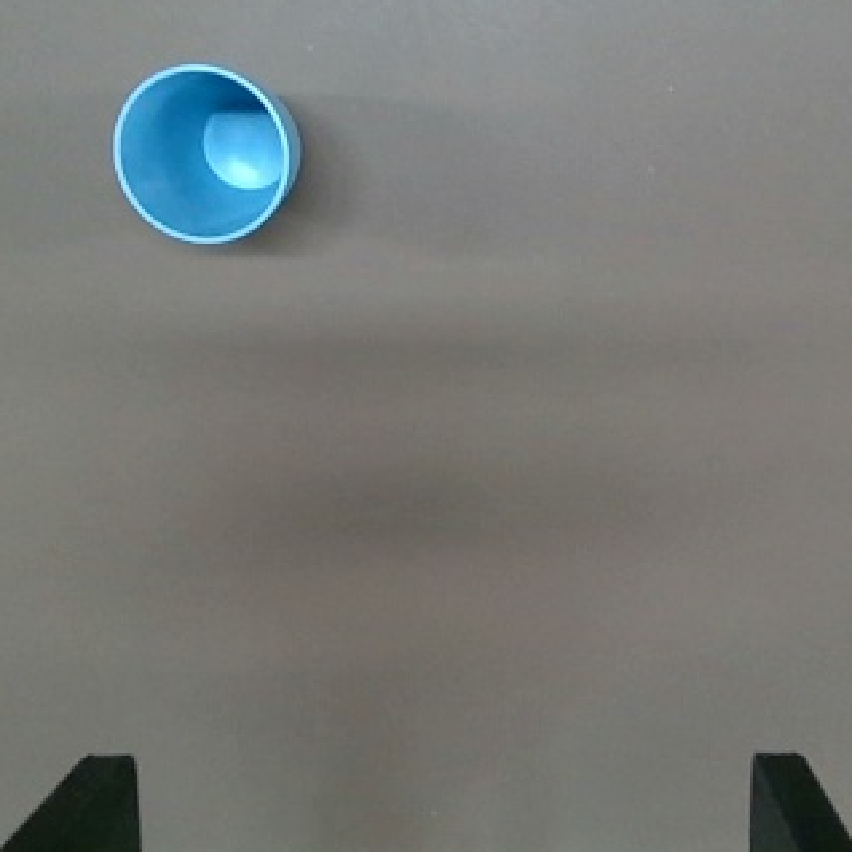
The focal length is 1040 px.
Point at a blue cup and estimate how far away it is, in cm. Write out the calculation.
Location: (204, 146)
Edge pixels: (138, 86), (267, 215)
Span in the image = sqrt((267 - 138)^2 + (215 - 86)^2) = 182 px
Real span: about 8.8 cm
Depth = focal length * real span / span in the image = 1040 * 8.8 / 182 = 50.3 cm
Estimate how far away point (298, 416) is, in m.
0.611
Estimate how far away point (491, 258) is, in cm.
58.8
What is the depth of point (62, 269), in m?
0.579
